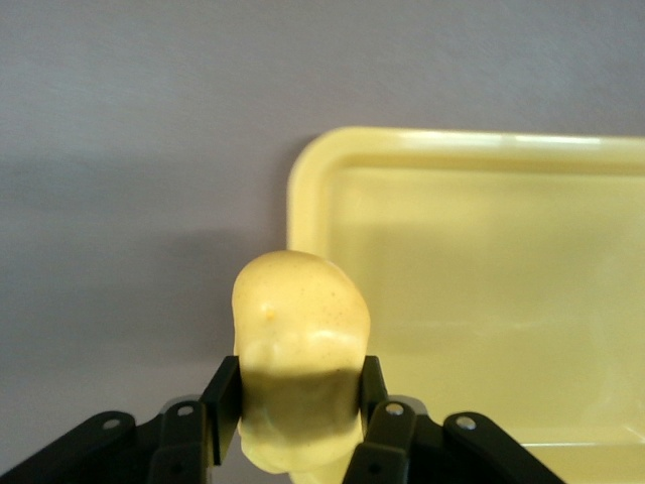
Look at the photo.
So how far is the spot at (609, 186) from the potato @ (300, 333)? 236 millimetres.
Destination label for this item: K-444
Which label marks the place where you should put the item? K-444
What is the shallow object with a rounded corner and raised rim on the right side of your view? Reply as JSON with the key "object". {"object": "tray"}
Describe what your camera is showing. Two black gripper fingers are around a lumpy, yellowish, potato-like object at the edge of a yellow tray on a plain grey surface.
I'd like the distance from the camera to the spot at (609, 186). 250 millimetres.
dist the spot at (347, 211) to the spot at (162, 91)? 127 millimetres.
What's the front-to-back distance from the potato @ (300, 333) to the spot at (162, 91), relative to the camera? 92 millimetres.
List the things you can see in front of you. Black gripper fingers, a lumpy yellowish object, a yellow tray, a grey surface
